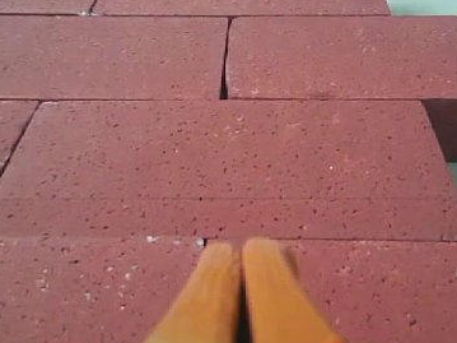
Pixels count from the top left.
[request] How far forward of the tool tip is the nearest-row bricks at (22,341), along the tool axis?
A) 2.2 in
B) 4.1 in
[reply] B)
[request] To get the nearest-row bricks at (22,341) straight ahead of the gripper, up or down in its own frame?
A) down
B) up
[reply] A)
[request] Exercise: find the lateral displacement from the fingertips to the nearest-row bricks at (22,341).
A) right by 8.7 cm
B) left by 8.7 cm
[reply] B)
